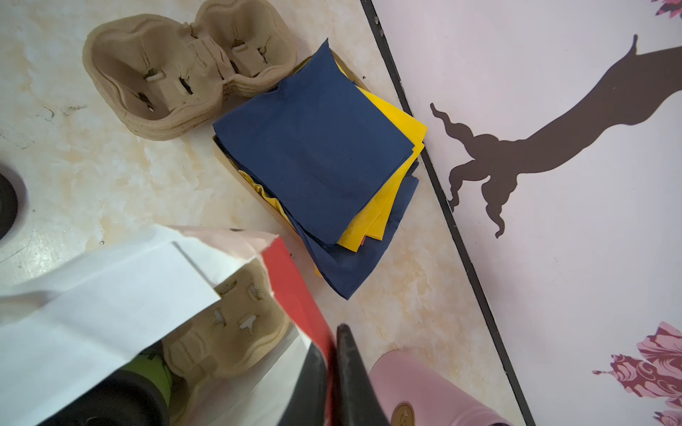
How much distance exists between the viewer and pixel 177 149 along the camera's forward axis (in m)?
0.30

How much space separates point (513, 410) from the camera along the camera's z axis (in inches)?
17.45

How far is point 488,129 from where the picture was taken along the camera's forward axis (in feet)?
1.25

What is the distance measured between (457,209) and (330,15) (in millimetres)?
407

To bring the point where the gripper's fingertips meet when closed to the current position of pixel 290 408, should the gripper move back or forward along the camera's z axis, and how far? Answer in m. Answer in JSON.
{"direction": "back", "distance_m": 0.036}

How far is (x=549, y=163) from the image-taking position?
1.097 feet

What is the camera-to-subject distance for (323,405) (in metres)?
0.06

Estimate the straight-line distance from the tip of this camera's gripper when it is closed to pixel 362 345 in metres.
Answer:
0.30

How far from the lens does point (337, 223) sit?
11.69 inches

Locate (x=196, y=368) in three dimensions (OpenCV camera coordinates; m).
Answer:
(-0.136, 0.158, 0.241)

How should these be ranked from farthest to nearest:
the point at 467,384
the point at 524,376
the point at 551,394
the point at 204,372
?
the point at 524,376
the point at 551,394
the point at 467,384
the point at 204,372

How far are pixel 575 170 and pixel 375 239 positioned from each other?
0.916ft

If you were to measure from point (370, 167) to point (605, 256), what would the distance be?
334 mm

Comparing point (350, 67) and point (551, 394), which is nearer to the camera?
point (350, 67)

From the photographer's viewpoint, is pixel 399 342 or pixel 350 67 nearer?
pixel 399 342

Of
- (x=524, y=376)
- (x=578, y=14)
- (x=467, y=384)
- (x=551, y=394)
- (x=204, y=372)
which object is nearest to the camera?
(x=204, y=372)

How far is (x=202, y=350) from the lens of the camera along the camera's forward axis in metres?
0.24

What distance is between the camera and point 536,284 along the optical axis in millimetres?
406

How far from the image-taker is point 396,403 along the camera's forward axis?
11.34 inches

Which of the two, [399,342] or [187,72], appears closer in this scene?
[187,72]

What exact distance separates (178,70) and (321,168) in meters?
0.20

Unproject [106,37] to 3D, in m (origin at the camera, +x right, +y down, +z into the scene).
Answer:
(-0.215, -0.147, 0.228)

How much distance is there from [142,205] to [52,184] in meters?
0.08

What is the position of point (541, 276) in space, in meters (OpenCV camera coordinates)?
(0.347, 0.115, 0.394)

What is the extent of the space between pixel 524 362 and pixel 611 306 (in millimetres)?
208

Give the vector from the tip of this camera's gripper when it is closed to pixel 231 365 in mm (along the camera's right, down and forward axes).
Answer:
(-104, 112, 158)

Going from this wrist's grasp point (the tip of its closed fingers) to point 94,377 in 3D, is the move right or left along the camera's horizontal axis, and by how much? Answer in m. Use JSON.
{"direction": "left", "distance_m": 0.086}
